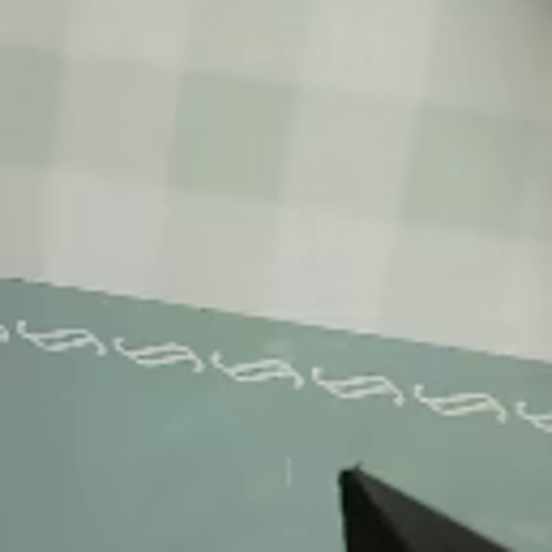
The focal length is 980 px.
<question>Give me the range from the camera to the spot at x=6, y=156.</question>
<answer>Somewhere near 13.2 inches.</answer>
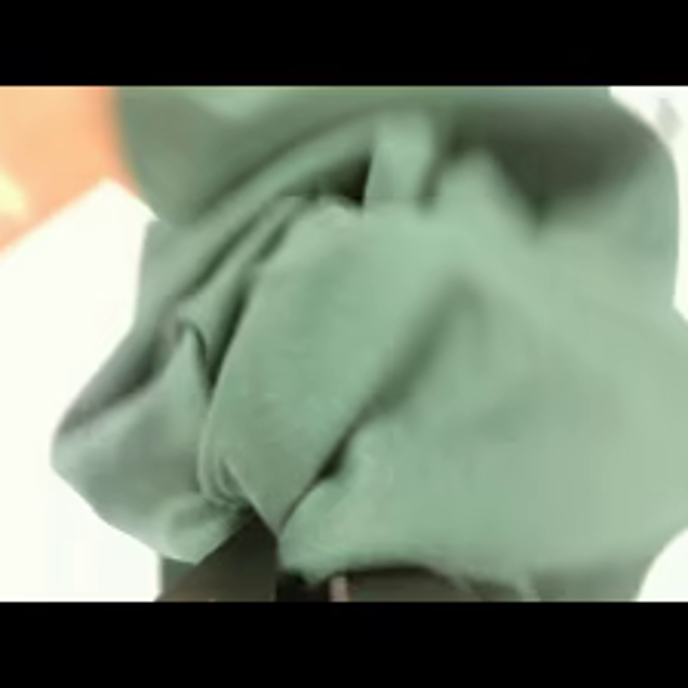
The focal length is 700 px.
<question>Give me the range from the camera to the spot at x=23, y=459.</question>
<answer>Somewhere near 13.7 inches.</answer>
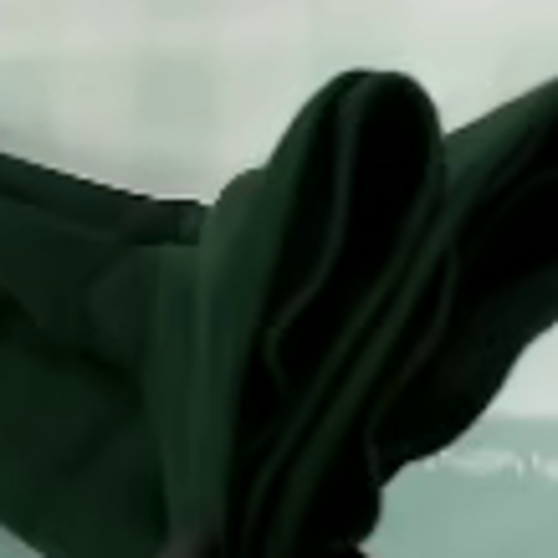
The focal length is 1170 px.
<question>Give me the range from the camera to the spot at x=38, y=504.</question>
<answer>Somewhere near 18.9 inches.</answer>
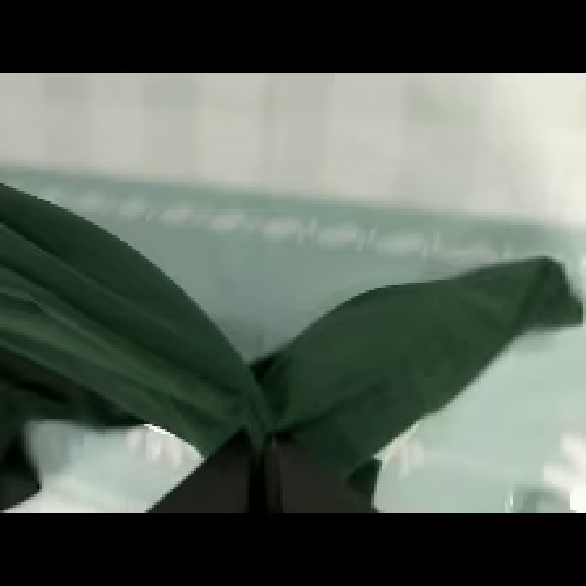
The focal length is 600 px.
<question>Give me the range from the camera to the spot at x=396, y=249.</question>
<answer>Somewhere near 13.2 inches.</answer>
